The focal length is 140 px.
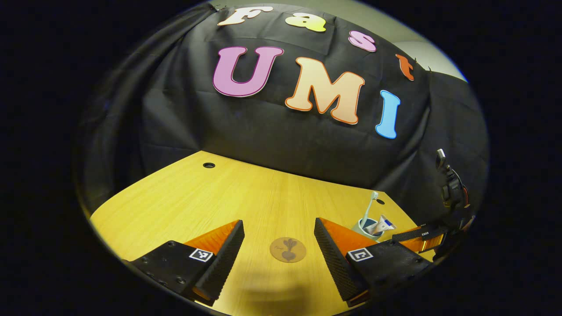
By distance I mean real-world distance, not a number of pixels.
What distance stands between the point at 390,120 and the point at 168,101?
1.132 m

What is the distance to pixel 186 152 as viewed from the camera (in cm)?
62.0

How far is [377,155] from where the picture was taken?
0.615 metres

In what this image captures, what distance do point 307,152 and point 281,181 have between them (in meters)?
0.190

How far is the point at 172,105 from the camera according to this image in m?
0.497

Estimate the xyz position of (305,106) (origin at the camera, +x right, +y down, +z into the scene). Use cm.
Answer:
(10.3, -25.9, 53.7)

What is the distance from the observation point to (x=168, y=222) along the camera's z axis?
21.5 cm

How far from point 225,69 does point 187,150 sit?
19.19 inches

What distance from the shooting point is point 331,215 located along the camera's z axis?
414 millimetres

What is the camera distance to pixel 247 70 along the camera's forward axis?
467mm

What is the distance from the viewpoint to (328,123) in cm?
56.7

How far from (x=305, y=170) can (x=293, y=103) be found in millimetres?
356

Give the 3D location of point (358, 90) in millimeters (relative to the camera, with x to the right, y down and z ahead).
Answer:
(355, -368, 486)

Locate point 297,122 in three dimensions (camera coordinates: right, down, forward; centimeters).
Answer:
(7.4, -18.8, 57.2)

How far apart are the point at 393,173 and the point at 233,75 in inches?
40.33

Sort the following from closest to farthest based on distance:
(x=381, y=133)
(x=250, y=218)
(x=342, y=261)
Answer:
(x=342, y=261) → (x=250, y=218) → (x=381, y=133)

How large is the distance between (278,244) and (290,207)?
164mm

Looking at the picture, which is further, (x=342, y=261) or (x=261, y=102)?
(x=261, y=102)

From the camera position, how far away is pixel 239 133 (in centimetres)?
60.4

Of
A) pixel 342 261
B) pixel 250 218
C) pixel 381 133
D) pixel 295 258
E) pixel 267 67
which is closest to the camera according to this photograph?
pixel 342 261

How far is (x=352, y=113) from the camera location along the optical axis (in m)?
0.536

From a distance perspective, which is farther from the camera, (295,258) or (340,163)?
(340,163)
